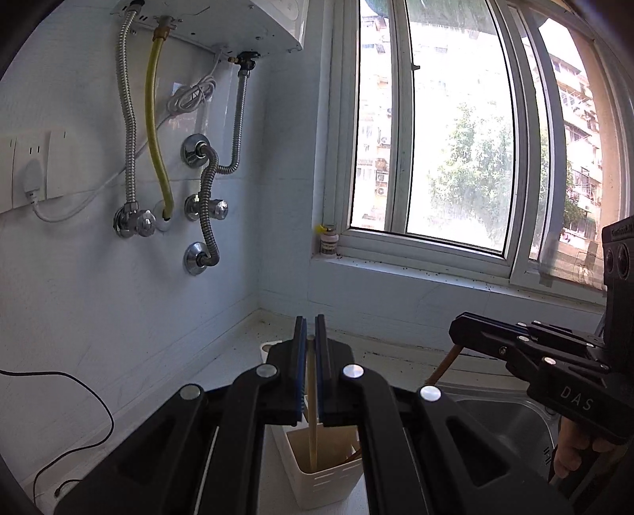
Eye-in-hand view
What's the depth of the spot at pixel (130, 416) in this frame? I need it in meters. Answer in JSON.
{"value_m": 0.28}

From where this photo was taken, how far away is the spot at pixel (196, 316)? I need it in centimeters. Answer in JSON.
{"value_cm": 46}

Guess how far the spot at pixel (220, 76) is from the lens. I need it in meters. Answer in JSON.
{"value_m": 0.35}

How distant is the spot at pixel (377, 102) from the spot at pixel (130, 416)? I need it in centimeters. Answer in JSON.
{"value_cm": 89}

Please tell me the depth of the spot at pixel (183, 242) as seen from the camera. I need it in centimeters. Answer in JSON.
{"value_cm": 40}

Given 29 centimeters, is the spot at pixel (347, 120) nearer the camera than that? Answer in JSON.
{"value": false}

